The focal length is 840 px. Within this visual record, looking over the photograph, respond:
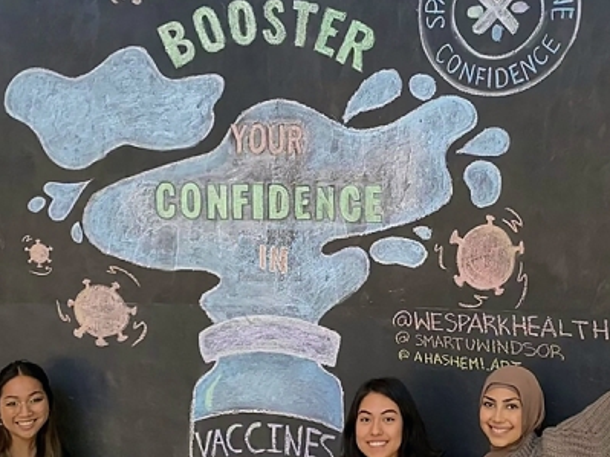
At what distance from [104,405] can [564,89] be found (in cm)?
152

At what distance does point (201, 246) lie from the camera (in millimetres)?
2336

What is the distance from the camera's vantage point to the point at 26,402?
2.29 meters

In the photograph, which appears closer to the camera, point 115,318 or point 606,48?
point 606,48

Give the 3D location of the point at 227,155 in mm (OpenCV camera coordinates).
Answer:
(-212, -200, 2301)

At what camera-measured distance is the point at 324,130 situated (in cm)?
224

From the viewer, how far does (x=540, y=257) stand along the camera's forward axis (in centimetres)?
211

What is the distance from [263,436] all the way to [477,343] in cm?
65

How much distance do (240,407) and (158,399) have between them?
0.79 feet

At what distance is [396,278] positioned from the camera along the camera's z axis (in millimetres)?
2214

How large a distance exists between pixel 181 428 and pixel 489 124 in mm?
1191

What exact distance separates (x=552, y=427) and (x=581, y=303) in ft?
1.03

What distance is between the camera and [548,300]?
2.10 meters

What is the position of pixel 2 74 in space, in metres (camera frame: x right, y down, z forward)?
(-0.86, -0.44, 2.43)

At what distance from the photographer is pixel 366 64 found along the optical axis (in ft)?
7.22

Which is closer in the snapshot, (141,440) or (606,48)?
(606,48)

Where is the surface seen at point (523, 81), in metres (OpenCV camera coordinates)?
(0.55, -0.37, 2.10)

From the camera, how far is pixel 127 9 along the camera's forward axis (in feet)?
7.66

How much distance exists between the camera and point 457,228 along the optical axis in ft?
7.10

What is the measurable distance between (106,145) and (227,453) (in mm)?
924
